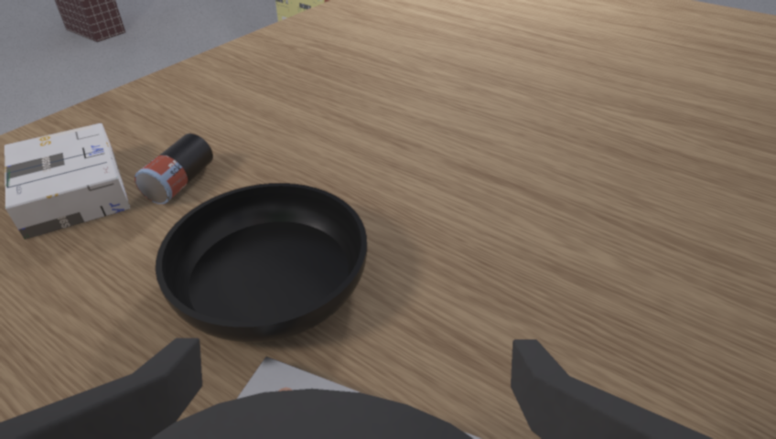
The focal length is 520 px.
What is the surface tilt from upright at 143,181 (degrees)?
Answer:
0 deg
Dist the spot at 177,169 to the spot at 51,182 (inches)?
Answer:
2.9 inches
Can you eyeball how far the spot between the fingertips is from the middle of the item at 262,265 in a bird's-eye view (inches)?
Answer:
5.0 inches
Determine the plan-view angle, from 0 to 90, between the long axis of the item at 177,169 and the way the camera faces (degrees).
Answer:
20 deg
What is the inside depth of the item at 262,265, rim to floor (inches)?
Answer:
0.9 inches
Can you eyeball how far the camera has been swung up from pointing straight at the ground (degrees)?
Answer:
50 deg
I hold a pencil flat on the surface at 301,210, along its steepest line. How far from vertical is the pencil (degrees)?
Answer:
29 deg
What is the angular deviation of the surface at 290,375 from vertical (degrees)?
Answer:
90 deg
